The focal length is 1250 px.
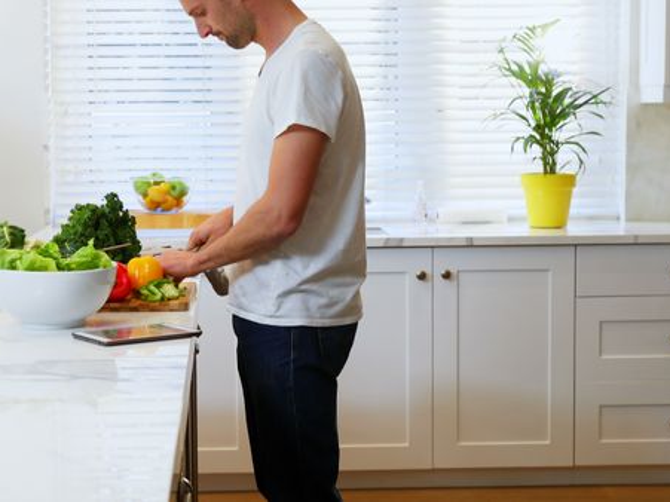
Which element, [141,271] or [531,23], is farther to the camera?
[531,23]

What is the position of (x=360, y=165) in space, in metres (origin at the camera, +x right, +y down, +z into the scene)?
(0.05, -0.16, 2.39)

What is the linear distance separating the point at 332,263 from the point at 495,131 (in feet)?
6.90

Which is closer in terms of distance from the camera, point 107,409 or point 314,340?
point 107,409

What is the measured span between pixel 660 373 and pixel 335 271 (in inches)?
71.2

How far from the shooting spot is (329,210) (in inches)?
92.6

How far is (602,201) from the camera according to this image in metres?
4.40

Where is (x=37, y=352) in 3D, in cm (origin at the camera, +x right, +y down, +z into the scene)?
(-42, 14, 175)

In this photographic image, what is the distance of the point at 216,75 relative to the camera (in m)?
4.21

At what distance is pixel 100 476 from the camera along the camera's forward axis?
1.12m

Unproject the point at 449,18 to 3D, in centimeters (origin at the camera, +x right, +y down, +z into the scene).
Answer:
(39, -79, 426)

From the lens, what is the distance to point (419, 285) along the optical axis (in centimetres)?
376

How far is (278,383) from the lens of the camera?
2365mm

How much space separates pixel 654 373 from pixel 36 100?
2171 millimetres

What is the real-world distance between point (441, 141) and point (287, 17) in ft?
6.50

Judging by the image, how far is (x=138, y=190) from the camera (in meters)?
3.83

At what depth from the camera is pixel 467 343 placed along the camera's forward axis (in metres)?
3.79

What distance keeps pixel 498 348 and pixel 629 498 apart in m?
0.60

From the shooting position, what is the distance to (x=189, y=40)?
4.20 m

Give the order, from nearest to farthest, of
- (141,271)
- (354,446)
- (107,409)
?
(107,409) → (141,271) → (354,446)

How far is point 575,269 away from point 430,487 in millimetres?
816

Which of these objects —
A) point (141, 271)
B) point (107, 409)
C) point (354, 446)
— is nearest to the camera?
point (107, 409)
